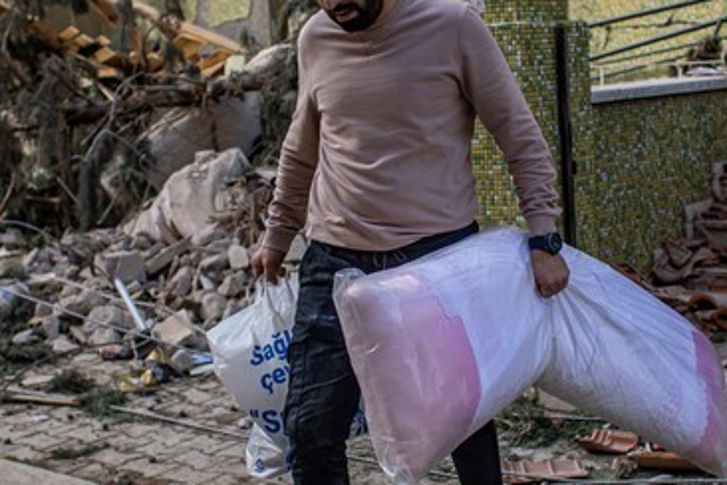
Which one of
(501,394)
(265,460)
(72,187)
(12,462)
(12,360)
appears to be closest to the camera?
(501,394)

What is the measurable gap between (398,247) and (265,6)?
11782 mm

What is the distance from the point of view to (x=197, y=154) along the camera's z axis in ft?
33.1

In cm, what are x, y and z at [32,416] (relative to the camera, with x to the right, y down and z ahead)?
(-170, 89, 665)

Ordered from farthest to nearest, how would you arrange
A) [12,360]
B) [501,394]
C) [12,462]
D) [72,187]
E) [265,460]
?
[72,187] > [12,360] > [12,462] > [265,460] > [501,394]

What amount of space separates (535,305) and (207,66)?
8.39 m

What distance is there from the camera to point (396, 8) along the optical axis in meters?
3.64

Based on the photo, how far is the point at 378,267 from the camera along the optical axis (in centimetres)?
370

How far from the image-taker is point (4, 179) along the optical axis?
433 inches

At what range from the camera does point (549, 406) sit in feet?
19.2

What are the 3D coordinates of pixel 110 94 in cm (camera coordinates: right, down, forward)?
(-214, -125, 1083)

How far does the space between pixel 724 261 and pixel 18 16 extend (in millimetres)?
6619

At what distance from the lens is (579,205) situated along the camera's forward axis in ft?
20.3

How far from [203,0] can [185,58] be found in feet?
14.3

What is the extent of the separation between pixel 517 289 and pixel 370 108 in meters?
0.66

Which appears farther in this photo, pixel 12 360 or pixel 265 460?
pixel 12 360

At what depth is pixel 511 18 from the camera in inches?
236

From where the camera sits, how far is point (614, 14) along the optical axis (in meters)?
12.0

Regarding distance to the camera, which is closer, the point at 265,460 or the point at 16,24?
the point at 265,460

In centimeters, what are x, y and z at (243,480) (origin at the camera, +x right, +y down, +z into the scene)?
(-51, 100, 549)

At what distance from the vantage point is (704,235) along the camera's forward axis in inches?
281

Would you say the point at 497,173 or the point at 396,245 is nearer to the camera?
the point at 396,245

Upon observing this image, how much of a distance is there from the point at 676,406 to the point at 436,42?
126cm
